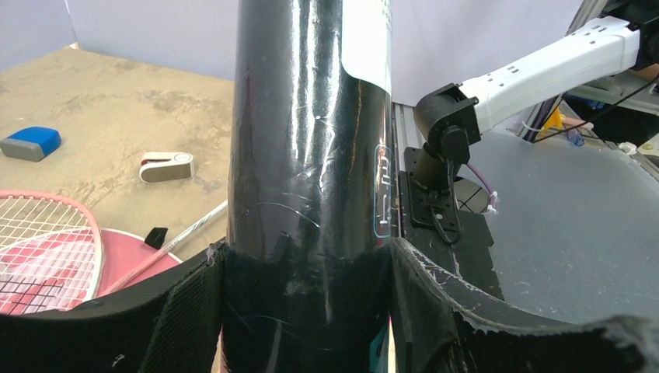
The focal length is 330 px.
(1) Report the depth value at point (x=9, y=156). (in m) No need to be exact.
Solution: roughly 0.42 meters
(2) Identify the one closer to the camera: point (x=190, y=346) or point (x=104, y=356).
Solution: point (x=104, y=356)
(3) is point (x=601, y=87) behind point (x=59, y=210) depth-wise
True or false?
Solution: true
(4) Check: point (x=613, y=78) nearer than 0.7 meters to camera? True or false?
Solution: false
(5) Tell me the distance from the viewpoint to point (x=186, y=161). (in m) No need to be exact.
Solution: roughly 0.44 meters
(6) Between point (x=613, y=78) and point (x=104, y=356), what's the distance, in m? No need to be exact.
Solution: roughly 1.47 meters
